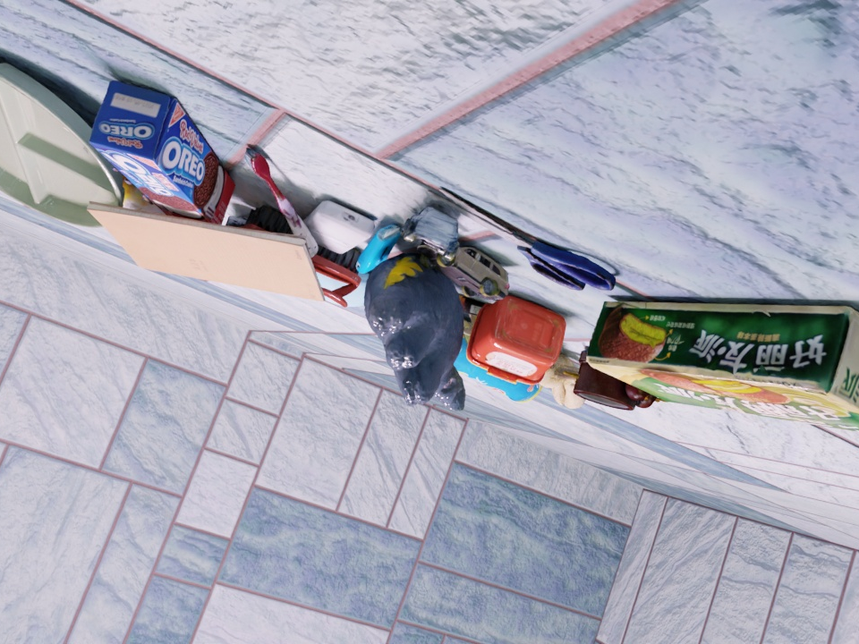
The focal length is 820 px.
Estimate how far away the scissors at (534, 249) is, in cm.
64.0
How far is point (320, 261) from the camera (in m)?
0.873
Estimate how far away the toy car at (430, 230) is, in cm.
66.4
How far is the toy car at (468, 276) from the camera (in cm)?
74.1
